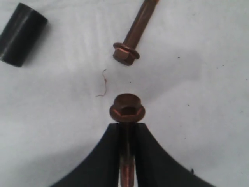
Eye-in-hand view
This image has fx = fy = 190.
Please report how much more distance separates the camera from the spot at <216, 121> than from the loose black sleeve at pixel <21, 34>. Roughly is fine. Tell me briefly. Close to 6cm.
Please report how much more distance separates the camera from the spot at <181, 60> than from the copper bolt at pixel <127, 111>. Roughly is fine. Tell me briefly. Close to 6cm.
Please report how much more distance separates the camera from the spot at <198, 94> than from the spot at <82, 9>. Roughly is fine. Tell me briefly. Close to 3cm.
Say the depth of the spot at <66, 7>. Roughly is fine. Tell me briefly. Depth: 13cm.
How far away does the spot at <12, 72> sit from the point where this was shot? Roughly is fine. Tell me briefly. Approximately 13cm.
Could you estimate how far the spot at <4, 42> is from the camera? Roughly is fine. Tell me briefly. 11cm or so.
